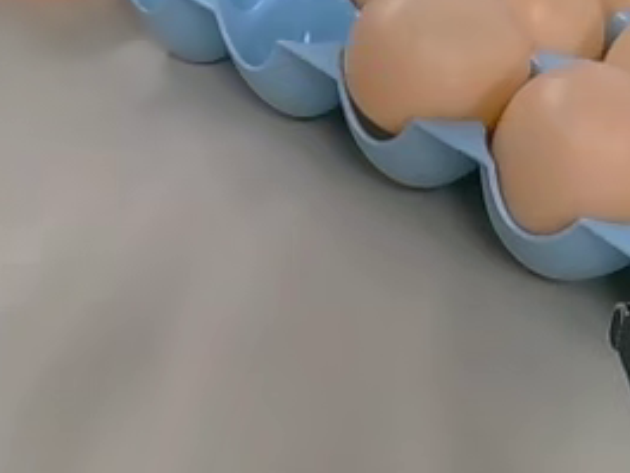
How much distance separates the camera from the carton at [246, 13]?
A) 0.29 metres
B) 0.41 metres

A)

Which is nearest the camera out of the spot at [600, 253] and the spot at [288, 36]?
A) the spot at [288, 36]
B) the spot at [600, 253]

B)

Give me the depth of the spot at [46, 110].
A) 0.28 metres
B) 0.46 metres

A)

